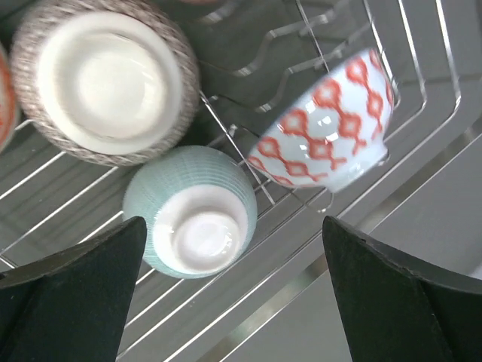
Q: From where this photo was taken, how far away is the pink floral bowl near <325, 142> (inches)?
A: Depth: 6.9 in.
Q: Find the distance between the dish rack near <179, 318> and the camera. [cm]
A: About 31.6 cm.
